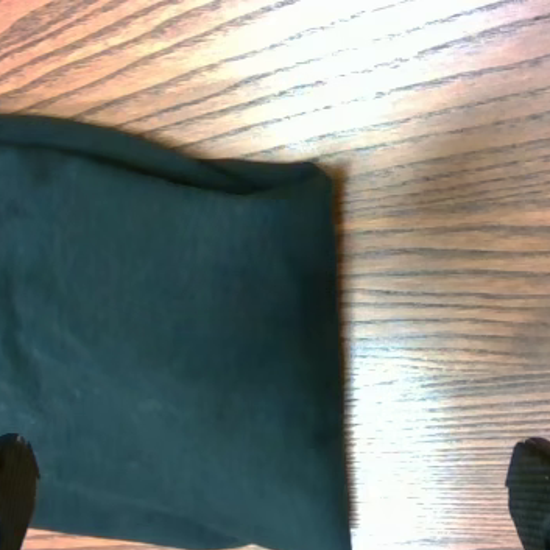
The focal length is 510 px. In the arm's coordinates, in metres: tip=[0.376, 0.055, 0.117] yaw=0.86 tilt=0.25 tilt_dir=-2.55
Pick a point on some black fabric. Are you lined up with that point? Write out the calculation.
Black fabric: at (55, 282)
Where the gripper would land: (344, 258)
Offset right in the picture ≈ -0.122 m
Offset up in the picture ≈ -0.014 m
Picture right, in the arm's axes = (cos(yaw), sin(yaw)) = (cos(0.86), sin(0.86)) = (0.652, 0.758)
Picture up, in the arm's axes = (-sin(yaw), cos(yaw)) = (-0.758, 0.652)
Move = offset right · picture right + offset up · picture up = -0.122 · (0.652, 0.758) + (-0.014) · (-0.758, 0.652) = (-0.069, -0.102) m
Target = tip + move = (0.376, 0.055) + (-0.069, -0.102) = (0.307, -0.047) m
Length of the move = √((-0.069)² + (-0.102)²) = 0.123 m
Lined up (within 0.02 m)? 0.123 ≥ 0.02, so no
